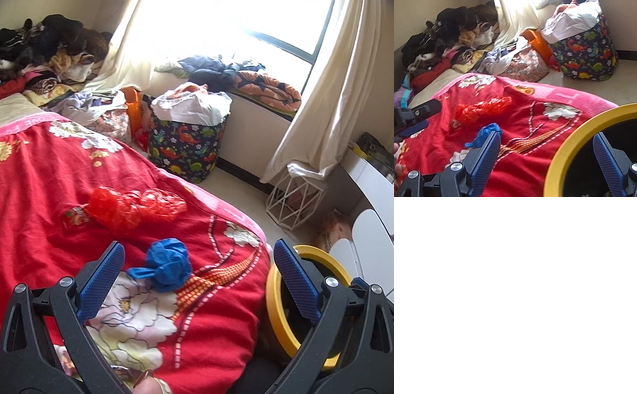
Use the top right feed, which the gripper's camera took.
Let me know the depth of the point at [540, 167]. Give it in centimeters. Maybe 24 cm.
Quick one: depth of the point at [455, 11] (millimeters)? Close to 1610 mm.
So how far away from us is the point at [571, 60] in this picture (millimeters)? 1170 mm from the camera.
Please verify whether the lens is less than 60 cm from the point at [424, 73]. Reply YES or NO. NO
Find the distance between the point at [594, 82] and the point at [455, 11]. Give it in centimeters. Straight line: 168 cm.
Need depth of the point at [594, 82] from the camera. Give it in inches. 47 in, roughly.
